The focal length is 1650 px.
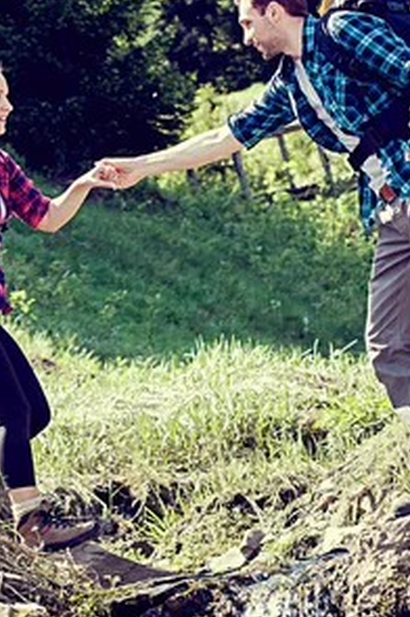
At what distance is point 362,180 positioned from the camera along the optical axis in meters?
6.27

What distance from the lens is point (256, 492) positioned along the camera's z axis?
8163mm

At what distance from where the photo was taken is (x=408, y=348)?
640 cm

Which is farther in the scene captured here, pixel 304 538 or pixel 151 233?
pixel 151 233

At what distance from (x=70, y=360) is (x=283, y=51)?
7747 millimetres

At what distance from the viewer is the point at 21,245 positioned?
1985cm

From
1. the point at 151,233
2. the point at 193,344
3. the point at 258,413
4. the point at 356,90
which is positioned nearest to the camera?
the point at 356,90

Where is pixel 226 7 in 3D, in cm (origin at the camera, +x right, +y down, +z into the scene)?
(44, -604, 3313)

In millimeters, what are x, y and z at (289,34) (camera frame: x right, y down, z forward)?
(314, -1017, 6115)

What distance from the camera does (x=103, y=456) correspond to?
8.72 meters

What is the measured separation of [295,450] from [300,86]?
2.77 meters

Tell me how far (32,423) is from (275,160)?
2395 centimetres

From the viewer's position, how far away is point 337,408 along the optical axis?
29.0 ft

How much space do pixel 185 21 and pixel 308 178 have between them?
8.09 meters

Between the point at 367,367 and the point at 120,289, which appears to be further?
the point at 120,289

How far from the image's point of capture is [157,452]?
8.69 metres

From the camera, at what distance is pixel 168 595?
6108 mm

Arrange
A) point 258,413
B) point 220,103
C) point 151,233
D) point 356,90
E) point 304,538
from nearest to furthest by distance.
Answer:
1. point 356,90
2. point 304,538
3. point 258,413
4. point 151,233
5. point 220,103

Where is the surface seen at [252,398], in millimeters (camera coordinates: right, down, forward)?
(259, 496, 9092)

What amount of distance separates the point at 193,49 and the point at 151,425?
87.2 ft

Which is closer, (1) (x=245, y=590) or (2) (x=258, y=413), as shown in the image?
(1) (x=245, y=590)

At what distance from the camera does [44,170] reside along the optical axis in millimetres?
24143

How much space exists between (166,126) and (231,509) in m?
16.6
